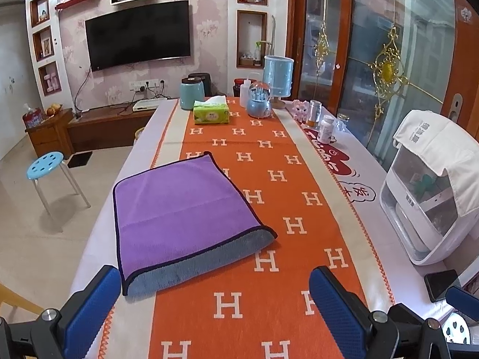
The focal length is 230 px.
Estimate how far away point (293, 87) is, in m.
1.56
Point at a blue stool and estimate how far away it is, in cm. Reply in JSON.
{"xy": [50, 161], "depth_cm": 122.4}
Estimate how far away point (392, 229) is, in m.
0.43
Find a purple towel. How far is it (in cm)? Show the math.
Pixel: (184, 222)
Endpoints: (116, 244), (242, 196)
Span in the image = sqrt((242 - 116)^2 + (244 - 196)^2) = 135 px
Real span ≈ 29.3 cm
Depth = focal length * real span / span in the image = 230 * 29.3 / 135 = 49.9 cm
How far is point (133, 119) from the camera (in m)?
2.03
